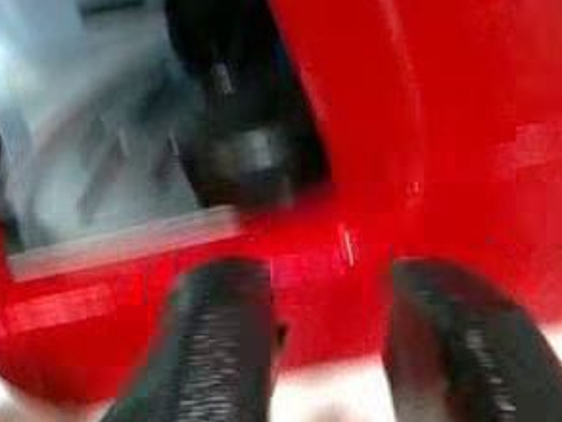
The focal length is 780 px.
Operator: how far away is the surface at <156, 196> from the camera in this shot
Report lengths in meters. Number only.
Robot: 0.229
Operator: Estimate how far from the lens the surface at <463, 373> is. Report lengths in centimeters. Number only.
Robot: 7.0
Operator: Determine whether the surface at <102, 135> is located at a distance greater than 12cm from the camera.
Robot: Yes.
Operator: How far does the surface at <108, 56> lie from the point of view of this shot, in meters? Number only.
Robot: 0.413
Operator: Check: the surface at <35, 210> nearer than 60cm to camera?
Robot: Yes.
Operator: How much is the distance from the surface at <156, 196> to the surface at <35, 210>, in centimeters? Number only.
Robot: 4.4
